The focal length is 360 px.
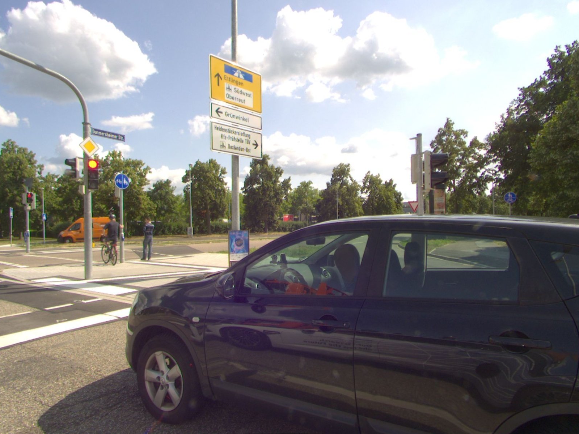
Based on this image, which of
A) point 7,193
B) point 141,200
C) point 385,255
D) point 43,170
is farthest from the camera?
point 43,170

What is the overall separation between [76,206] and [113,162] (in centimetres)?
1147

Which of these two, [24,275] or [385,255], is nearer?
[385,255]

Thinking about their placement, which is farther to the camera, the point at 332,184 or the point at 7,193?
the point at 332,184

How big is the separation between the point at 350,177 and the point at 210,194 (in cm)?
3218

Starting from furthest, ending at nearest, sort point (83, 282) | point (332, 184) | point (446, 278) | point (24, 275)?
point (332, 184) > point (24, 275) > point (83, 282) > point (446, 278)

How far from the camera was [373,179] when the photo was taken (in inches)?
2930

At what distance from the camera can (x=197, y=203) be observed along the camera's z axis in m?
44.8

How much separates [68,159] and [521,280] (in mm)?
10367

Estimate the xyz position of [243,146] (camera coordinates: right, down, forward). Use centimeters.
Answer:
(-136, -201, 1054)

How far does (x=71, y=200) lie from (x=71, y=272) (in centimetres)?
4556

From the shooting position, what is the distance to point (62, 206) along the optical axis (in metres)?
56.0

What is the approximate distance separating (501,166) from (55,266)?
33093 mm

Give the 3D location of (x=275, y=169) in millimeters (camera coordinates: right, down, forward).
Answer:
(-2163, -6976, 53917)

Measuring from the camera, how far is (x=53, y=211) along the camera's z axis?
55729mm

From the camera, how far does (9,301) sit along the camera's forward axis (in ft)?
22.9

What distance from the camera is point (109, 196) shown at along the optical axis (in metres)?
38.0

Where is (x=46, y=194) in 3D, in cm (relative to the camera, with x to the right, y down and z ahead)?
(-3482, -304, 5060)

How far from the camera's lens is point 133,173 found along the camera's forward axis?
39.9m

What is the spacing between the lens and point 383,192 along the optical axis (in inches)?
2793

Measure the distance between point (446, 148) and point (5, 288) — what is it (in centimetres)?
3698

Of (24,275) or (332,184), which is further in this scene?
(332,184)

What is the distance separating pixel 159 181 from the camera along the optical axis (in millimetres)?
49584
